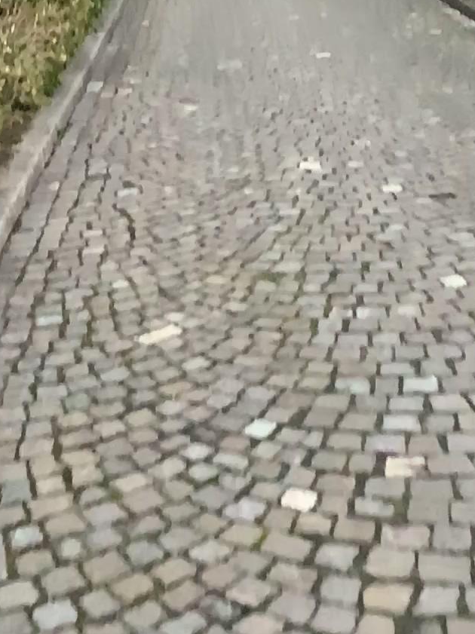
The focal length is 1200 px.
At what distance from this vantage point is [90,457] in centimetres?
302

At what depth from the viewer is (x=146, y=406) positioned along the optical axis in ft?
10.7

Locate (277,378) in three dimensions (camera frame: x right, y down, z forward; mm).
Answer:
(111, 171, 3392)

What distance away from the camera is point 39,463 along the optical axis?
9.87ft

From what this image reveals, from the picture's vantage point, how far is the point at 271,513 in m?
2.72

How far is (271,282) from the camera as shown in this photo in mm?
4063

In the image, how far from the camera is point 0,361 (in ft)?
11.9

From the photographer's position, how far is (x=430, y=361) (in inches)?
135

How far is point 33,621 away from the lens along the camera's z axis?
7.90ft

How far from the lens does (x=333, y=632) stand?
2326 mm
